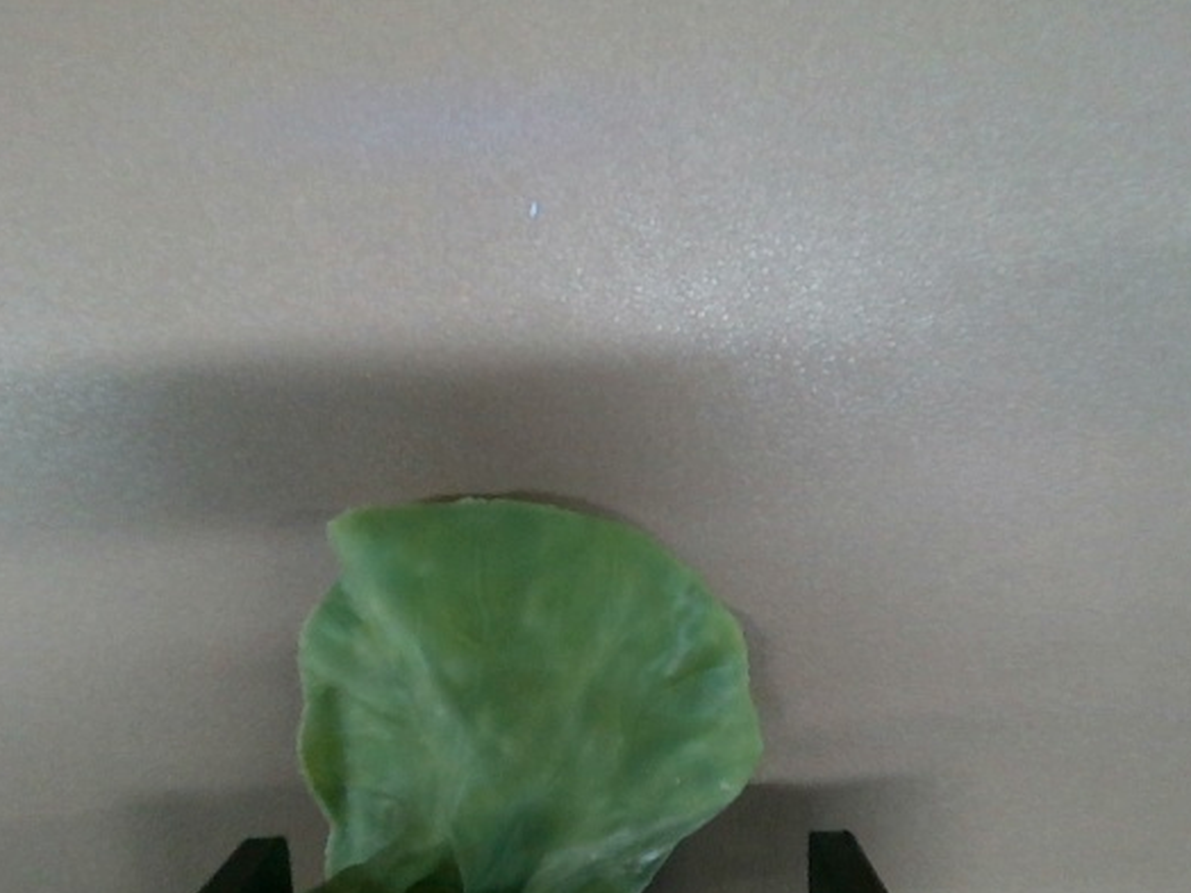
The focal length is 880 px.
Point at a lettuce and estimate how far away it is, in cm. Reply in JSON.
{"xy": [530, 714], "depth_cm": 14.1}
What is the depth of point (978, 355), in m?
0.151
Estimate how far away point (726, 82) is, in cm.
14.2
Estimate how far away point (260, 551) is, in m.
0.155
